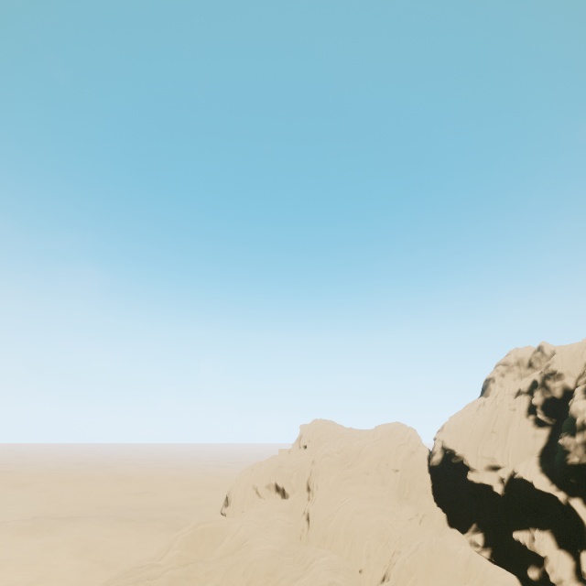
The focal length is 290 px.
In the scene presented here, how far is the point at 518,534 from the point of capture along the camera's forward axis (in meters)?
34.5

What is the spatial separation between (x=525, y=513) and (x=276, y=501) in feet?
116

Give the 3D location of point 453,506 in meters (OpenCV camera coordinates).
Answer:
(25.30, 33.66, 46.12)

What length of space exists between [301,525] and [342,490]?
25.9ft

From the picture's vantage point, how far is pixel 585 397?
32.2m

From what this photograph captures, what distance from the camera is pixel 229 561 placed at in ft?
114

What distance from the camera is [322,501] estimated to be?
44.4 metres

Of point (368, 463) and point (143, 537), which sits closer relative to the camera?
point (368, 463)

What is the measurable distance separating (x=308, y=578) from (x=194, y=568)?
13.0 metres

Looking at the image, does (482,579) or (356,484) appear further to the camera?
(356,484)

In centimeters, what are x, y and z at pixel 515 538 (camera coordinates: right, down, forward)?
(2633, 2916, 3475)

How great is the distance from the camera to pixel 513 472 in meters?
37.6

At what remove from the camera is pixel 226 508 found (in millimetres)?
55625

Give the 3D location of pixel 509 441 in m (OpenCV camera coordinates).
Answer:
(30.56, 20.99, 41.34)

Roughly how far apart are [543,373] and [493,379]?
37.3 feet

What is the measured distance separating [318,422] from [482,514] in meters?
35.0

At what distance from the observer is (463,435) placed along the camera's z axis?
46562 millimetres

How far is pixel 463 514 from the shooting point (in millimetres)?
43906

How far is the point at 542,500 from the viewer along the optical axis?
111ft

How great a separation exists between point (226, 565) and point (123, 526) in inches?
1987

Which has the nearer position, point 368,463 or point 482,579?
point 482,579

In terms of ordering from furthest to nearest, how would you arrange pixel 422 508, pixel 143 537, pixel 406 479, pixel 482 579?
1. pixel 143 537
2. pixel 406 479
3. pixel 422 508
4. pixel 482 579

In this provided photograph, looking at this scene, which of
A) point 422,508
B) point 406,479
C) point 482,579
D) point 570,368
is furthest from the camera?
point 406,479
